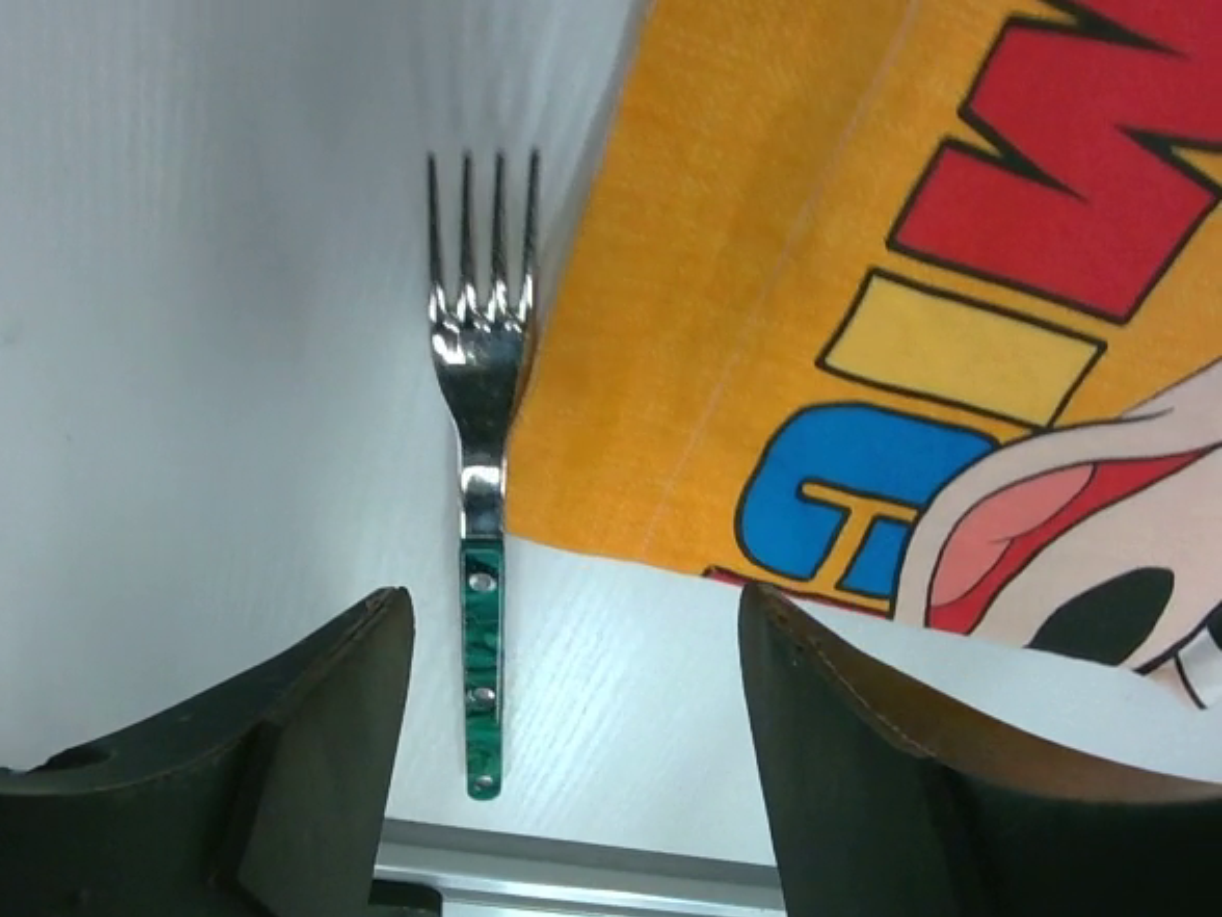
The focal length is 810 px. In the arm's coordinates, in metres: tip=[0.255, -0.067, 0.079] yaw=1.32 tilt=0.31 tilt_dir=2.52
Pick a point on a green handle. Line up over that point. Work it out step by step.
Green handle: at (481, 552)
Spot straight below the gripper: (545, 435)
Gap right in the picture ≈ -0.018 m
Gap up in the picture ≈ -0.031 m
Picture right, in the arm's axes = (cos(yaw), sin(yaw)) = (cos(1.32), sin(1.32)) = (0.248, 0.969)
Picture up, in the arm's axes = (-sin(yaw), cos(yaw)) = (-0.969, 0.248)
Move = gap right * picture right + gap up * picture up = -0.018 * (0.248, 0.969) + (-0.031) * (-0.969, 0.248) = (0.026, -0.025) m
Target = tip + move = (0.255, -0.067) + (0.026, -0.025) = (0.281, -0.092) m
Length of the move = sqrt(0.026^2 + (-0.025)^2) = 0.036 m
Lined up already (within 0.02 m)? 0.036 >= 0.02, so no
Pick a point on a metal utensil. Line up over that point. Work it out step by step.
Metal utensil: at (481, 337)
Spot straight below the gripper: (545, 435)
Gap right in the picture ≈ -0.013 m
Gap up in the picture ≈ 0.028 m
Picture right, in the arm's axes = (cos(yaw), sin(yaw)) = (cos(1.32), sin(1.32)) = (0.248, 0.969)
Picture up, in the arm's axes = (-sin(yaw), cos(yaw)) = (-0.969, 0.248)
Move = gap right * picture right + gap up * picture up = -0.013 * (0.248, 0.969) + 0.028 * (-0.969, 0.248) = (-0.030, -0.006) m
Target = tip + move = (0.255, -0.067) + (-0.030, -0.006) = (0.225, -0.073) m
Length of the move = sqrt((-0.030)^2 + (-0.006)^2) = 0.031 m
Lined up already (within 0.02 m)? 0.031 >= 0.02, so no
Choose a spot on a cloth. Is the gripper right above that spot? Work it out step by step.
Cloth: at (882, 337)
Spot straight below the gripper: (545, 435)
Gap right in the picture ≈ 0.082 m
Gap up in the picture ≈ 0.023 m
Picture right, in the arm's axes = (cos(yaw), sin(yaw)) = (cos(1.32), sin(1.32)) = (0.248, 0.969)
Picture up, in the arm's axes = (-sin(yaw), cos(yaw)) = (-0.969, 0.248)
Move = gap right * picture right + gap up * picture up = 0.082 * (0.248, 0.969) + 0.023 * (-0.969, 0.248) = (-0.002, 0.085) m
Target = tip + move = (0.255, -0.067) + (-0.002, 0.085) = (0.253, 0.018) m
Length of the move = sqrt((-0.002)^2 + 0.085^2) = 0.085 m
Lined up (within 0.02 m)? 0.085 >= 0.02, so no
